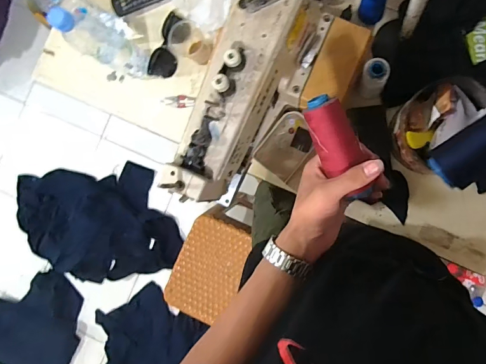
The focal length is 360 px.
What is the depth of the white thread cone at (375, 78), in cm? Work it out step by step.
Edges: (380, 58), (369, 99)
Actual span ≈ 7.9 cm
Apparent span = sqrt((380 - 369)^2 + (99 - 58)^2) = 42 px
Depth = focal length * actual span / apparent span = 360 * 7.9 / 42 = 67.7 cm
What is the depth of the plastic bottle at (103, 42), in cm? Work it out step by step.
Edges: (48, 11), (147, 70)
Actual span ≈ 21.4 cm
Apparent span = sqrt((147 - 48)^2 + (70 - 11)^2) = 115 px
Depth = focal length * actual span / apparent span = 360 * 21.4 / 115 = 67.0 cm
